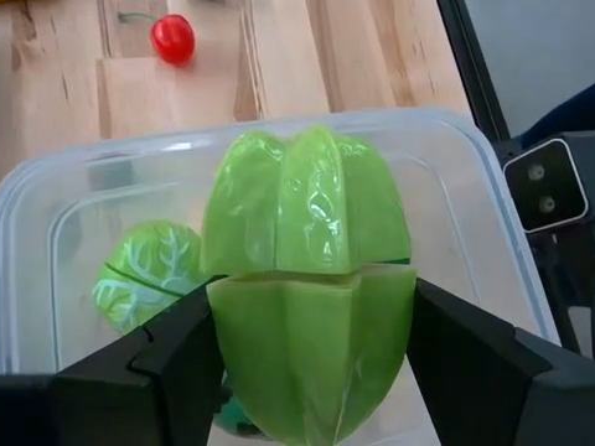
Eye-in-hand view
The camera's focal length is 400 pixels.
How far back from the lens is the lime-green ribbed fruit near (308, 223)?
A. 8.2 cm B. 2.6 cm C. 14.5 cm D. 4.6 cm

A

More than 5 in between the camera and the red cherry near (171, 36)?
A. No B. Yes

B

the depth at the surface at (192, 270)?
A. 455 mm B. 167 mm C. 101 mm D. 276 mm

B

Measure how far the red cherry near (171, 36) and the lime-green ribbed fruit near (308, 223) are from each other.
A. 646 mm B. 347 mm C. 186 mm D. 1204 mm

C

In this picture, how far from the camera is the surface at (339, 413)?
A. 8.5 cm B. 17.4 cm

A

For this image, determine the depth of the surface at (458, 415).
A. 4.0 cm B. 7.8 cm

B

